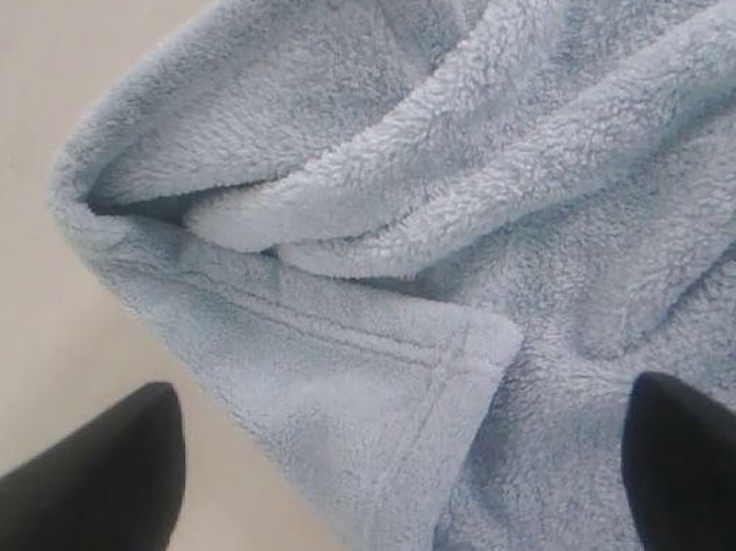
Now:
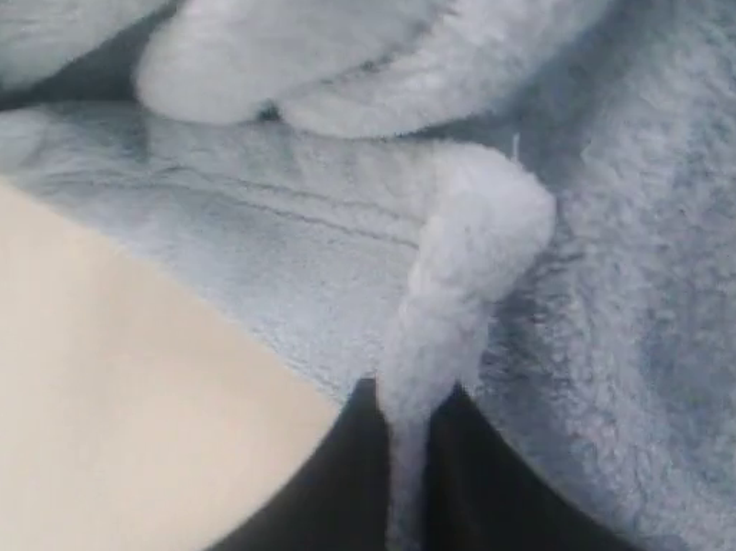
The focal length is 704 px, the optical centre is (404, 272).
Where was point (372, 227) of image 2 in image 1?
[319, 330]
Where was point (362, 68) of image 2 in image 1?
[344, 239]
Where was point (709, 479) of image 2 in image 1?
[495, 508]
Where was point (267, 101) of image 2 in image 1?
[275, 244]
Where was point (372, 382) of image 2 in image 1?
on the gripper
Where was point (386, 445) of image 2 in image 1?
on the gripper
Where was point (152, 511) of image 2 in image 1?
out of view
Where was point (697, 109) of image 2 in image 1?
[509, 292]
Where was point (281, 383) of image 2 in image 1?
[213, 444]
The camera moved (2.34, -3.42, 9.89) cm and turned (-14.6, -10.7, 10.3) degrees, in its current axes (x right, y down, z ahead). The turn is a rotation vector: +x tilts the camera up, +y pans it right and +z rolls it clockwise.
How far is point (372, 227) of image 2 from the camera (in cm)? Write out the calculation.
Same point in image 1: (319, 330)
Lens distortion: small
Corrected for the turn = (319, 330) rotated by (14.6, 10.7, -10.3) degrees = (446, 152)
Disparity in y = 152 - 227 = -75 px
Pixels from centre = 152 - 272 = -120 px
Depth = (focal length · move down - pixels from centre · move ahead) / disparity = (704 · (-3.42) - (-120) · 9.89) / (-75) = (-2407.68 - (-1186.8)) / (-75) = -1220.88 / (-75) = 16.3 cm
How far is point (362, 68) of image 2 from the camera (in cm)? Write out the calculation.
Same point in image 1: (344, 239)
Lens distortion: small
Corrected for the turn = (344, 239) rotated by (14.6, 10.7, -10.3) degrees = (454, 53)
Disparity in x = 454 - 362 = 92 px
Pixels from centre = 454 - 404 = 50 px
Depth = (focal length · move right - pixels from centre · move ahead) / disparity = (704 · 2.34 - 50 · 9.89) / 92 = (1647.36 - 494.5) / 92 = 1152.86 / 92 = 12.5 cm
